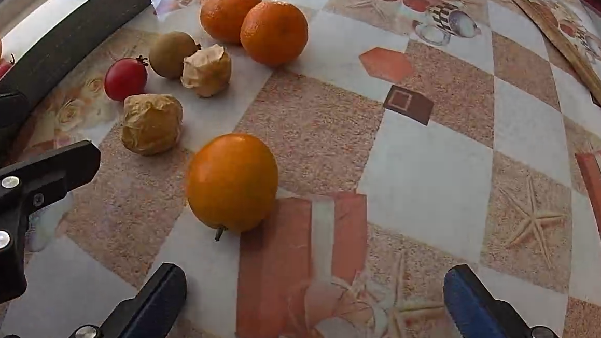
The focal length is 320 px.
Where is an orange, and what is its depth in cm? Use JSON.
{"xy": [232, 182], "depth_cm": 10.3}
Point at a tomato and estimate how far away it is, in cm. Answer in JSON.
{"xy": [126, 78], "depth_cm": 13.8}
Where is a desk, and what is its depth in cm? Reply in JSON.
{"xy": [441, 153], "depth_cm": 15.0}
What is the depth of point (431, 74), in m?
0.176
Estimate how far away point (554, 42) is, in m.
0.217
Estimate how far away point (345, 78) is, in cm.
16.8
